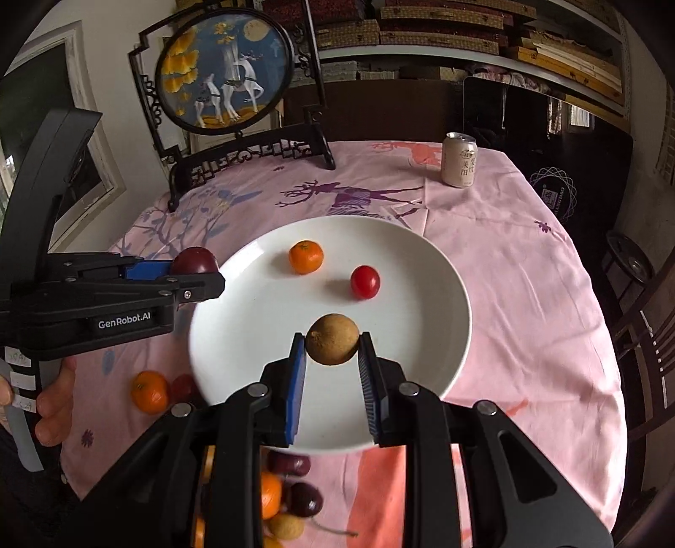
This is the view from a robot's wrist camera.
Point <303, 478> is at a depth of 0.149 m.
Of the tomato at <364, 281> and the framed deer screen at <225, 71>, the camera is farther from the framed deer screen.
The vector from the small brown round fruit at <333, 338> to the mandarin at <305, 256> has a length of 0.165 m.
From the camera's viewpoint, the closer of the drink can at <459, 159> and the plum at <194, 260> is the plum.
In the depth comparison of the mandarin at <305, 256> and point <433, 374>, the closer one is point <433, 374>.
